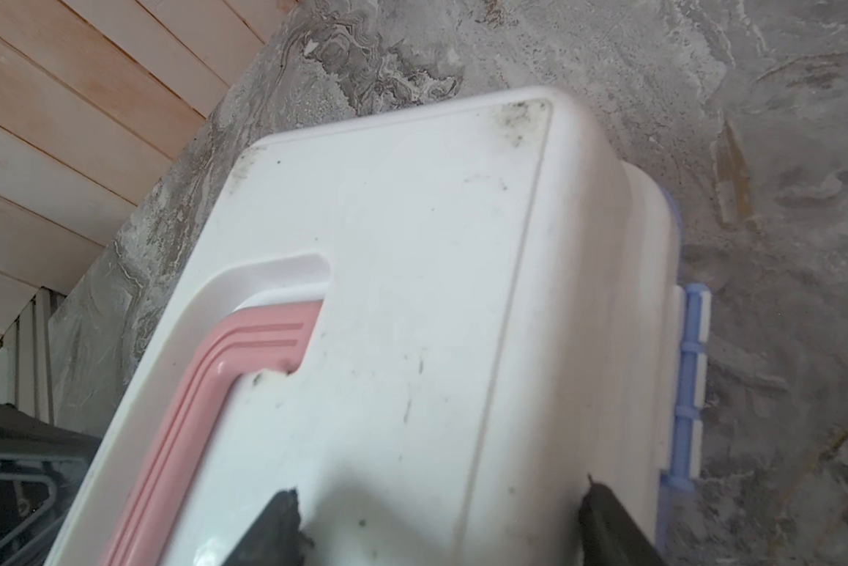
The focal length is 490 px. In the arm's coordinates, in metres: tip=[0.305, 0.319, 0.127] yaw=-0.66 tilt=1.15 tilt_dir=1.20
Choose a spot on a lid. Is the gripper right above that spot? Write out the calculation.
Lid: at (445, 263)
Going straight down, the gripper lands at: (423, 518)
Gap right in the image: about 0.013 m
Gap up in the image: about 0.044 m
Image right, in the arm's axes = (cos(yaw), sin(yaw)) = (cos(-0.66), sin(-0.66)) = (0.790, -0.613)
Image up, in the arm's axes = (-sin(yaw), cos(yaw)) = (0.613, 0.790)
Move = gap right * image right + gap up * image up = 0.013 * (0.790, -0.613) + 0.044 * (0.613, 0.790) = (0.037, 0.027) m
Target = tip + move = (0.305, 0.319) + (0.037, 0.027) = (0.342, 0.346) m
Length of the move = sqrt(0.037^2 + 0.027^2) = 0.046 m
Lined up (within 0.02 m)? 0.046 >= 0.02, so no
